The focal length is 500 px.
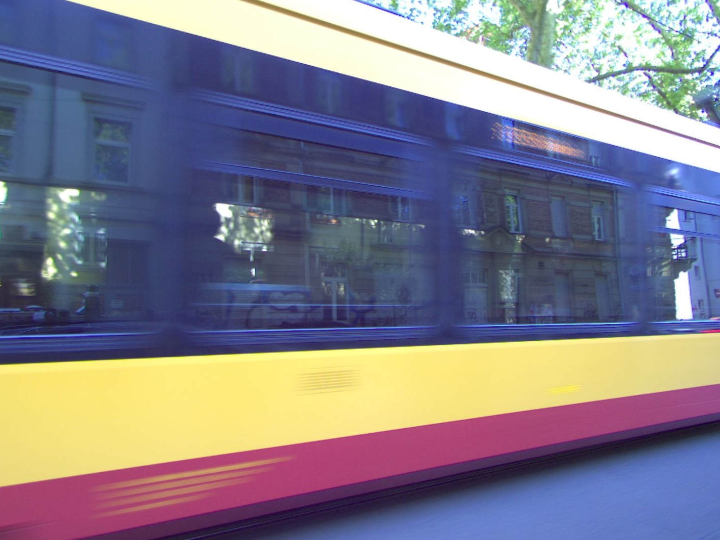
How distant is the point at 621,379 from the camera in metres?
4.48

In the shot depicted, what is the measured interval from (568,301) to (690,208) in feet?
5.87

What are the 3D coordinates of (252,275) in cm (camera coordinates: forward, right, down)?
(270, -59, 3)

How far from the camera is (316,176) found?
2.94 metres

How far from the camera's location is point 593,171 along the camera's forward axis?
4.42 m

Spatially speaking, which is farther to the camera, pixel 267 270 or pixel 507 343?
pixel 507 343

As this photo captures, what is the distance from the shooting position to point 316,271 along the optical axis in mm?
2797

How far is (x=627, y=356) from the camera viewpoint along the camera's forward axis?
14.8 feet

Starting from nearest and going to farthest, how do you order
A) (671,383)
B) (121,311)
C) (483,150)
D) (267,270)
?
(121,311), (267,270), (483,150), (671,383)

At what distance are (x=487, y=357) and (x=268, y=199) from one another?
6.25ft

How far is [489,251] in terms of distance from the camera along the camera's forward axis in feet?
12.2

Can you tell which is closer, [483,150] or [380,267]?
[380,267]

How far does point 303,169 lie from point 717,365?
504 cm

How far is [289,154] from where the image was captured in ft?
9.19

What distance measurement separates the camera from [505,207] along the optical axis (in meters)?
3.78

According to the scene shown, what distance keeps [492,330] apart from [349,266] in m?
1.87

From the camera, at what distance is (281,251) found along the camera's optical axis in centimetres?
269

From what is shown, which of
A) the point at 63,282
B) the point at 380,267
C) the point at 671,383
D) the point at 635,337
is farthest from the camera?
the point at 671,383

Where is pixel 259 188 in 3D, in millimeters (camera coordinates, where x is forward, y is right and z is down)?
(2728, -561, -431)

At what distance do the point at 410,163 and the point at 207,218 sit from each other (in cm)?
238

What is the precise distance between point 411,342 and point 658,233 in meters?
3.09

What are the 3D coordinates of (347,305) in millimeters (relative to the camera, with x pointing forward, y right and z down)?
(3033, -84, 211)

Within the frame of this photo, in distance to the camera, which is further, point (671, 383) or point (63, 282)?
point (671, 383)
